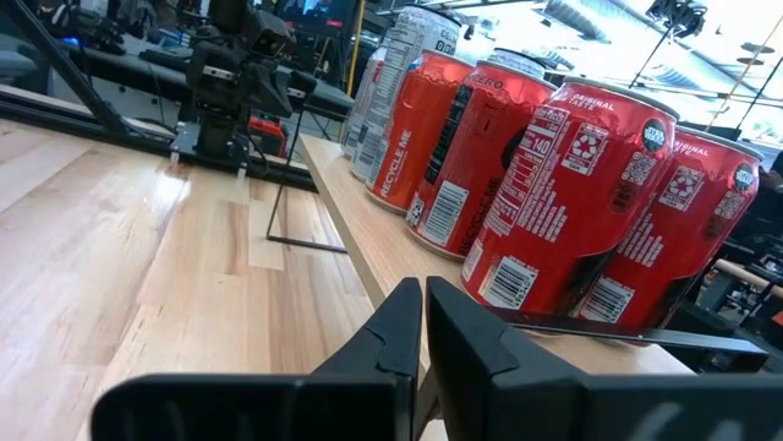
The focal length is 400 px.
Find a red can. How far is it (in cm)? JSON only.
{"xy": [593, 152], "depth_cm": 17.3}
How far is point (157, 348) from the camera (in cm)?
30.1
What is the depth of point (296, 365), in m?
0.338
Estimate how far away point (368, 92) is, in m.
0.397
